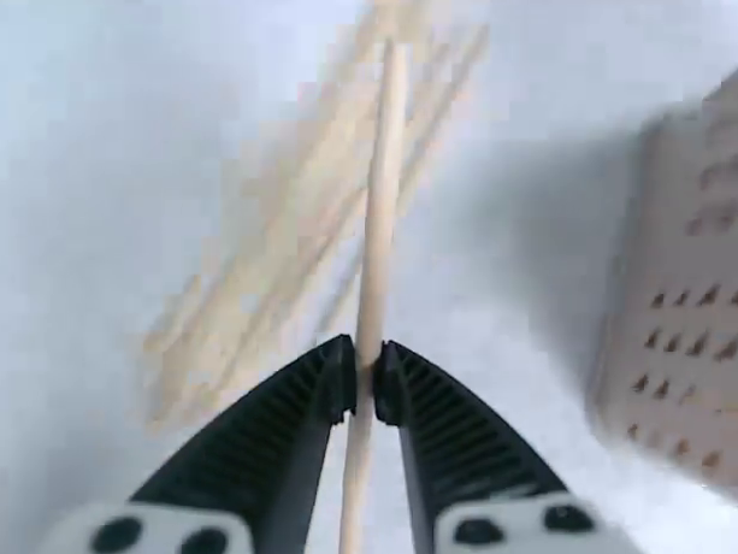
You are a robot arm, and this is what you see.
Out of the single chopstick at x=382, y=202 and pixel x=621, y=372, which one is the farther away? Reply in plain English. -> I'd go with pixel x=621, y=372.
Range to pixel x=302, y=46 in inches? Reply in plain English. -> Pixel x=302, y=46 sits about 10.1 inches away.
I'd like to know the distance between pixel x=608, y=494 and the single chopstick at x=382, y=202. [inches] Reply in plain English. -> 7.4 inches or so.
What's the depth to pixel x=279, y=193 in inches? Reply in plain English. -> Roughly 9.9 inches.
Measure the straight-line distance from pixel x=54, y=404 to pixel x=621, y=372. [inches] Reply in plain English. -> 9.6 inches or so.
